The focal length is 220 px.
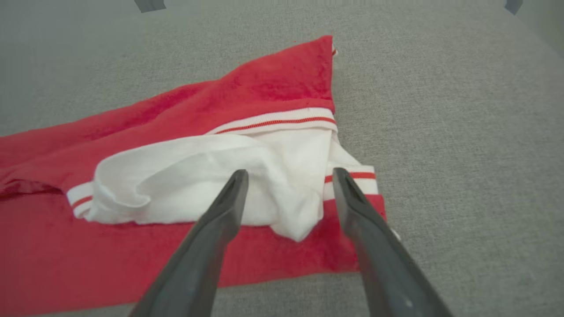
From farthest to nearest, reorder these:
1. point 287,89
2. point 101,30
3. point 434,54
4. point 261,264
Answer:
point 101,30 → point 434,54 → point 287,89 → point 261,264

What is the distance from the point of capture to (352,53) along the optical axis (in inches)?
7.83

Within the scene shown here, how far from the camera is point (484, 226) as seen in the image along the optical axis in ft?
0.399

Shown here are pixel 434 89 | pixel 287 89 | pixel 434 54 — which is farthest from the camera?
pixel 434 54

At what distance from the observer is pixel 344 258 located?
0.375 ft

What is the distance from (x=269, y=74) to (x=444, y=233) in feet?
0.471

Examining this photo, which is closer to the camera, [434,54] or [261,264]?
[261,264]

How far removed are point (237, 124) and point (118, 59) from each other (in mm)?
190

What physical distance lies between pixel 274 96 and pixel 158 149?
0.078 meters

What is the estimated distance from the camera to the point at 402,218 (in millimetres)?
127

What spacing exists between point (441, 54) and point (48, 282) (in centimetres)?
33.6

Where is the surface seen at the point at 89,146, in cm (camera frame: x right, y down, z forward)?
(-13.8, -0.8, 15.3)

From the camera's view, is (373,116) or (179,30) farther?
(179,30)

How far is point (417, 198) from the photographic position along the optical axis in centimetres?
13.2

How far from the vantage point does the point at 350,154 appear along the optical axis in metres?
0.149

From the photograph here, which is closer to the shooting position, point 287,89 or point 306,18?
point 287,89

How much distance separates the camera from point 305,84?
14.6cm

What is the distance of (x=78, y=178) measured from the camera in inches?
5.49

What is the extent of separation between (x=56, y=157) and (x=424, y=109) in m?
0.274

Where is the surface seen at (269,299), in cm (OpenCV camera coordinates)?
(-0.6, 7.5, 11.5)

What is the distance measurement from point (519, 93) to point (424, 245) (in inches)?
6.26

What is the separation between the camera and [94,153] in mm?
149

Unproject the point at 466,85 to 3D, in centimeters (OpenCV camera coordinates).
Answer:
(15.2, -5.9, 17.2)
